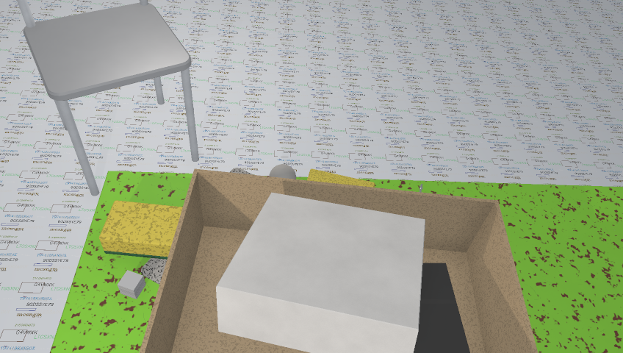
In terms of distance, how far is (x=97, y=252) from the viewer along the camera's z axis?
2.221 feet

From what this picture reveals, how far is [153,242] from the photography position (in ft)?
2.137

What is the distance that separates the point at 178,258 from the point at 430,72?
212.9 cm

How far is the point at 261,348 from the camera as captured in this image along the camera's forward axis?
1.979 feet

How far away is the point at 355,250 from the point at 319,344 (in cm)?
10.4

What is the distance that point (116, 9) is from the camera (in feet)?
5.708

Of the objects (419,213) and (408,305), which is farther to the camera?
(419,213)

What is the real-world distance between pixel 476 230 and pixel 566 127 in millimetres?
1867

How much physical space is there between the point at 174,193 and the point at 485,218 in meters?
0.459

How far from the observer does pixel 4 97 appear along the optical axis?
2.054 metres

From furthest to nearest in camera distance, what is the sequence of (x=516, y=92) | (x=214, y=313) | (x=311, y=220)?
(x=516, y=92) → (x=214, y=313) → (x=311, y=220)

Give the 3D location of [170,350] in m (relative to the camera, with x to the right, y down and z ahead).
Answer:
(-0.167, 0.206, 0.581)

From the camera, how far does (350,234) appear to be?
541 mm

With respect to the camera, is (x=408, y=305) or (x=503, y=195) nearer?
(x=408, y=305)

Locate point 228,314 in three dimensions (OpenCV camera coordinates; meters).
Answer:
(-0.080, 0.133, 0.474)

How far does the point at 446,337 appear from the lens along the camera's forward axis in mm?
540

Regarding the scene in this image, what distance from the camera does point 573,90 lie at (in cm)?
247.8
